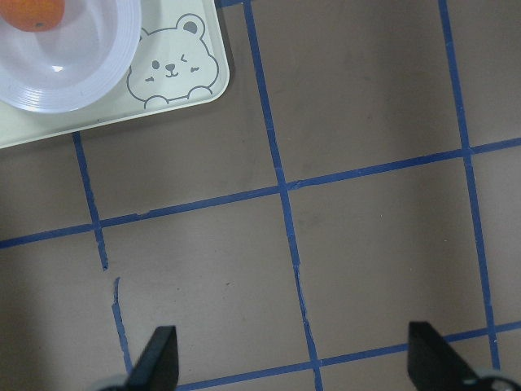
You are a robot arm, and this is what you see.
1. Vertical misalignment, gripper frame, to the tray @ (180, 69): how much and which way?
Up 17.8 centimetres.
2. how far do the fingers have to go forward to get to the tray
Around 32.9 centimetres.
3. How far should you strafe to line up with the tray?
Left 11.4 centimetres.
